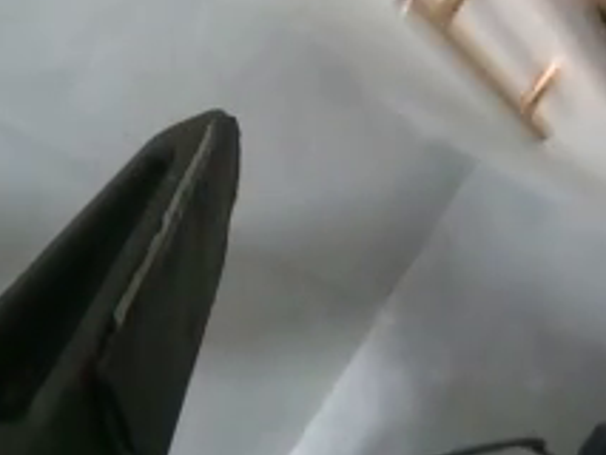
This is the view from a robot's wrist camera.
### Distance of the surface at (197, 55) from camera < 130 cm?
yes

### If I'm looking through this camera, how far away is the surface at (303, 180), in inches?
Its depth is about 38.3 in.

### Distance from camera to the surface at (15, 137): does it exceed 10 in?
yes

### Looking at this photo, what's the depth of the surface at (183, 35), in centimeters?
Approximately 80.7 cm.

